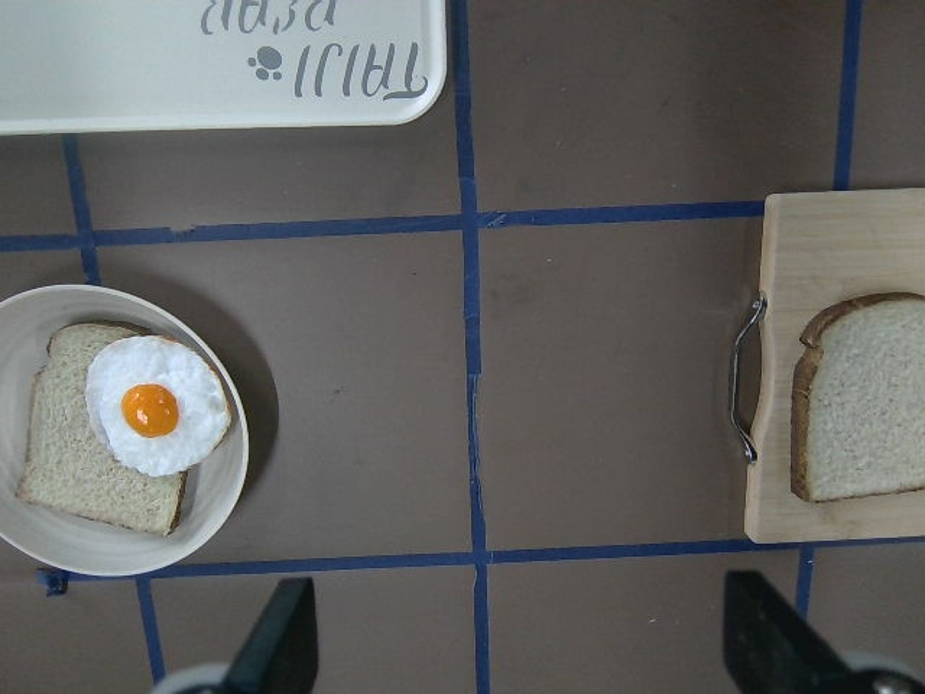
Quick one: lateral offset from the jaws to the bread at x=859, y=375, in centimeters?
=> right: 23.8
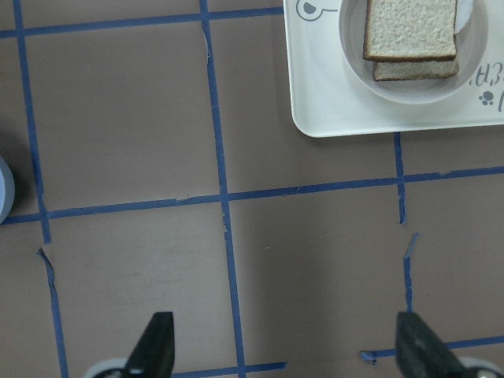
Quick one: lateral offset from the jaws to the bread at x=406, y=31, in centimeters?
=> right: 17.3
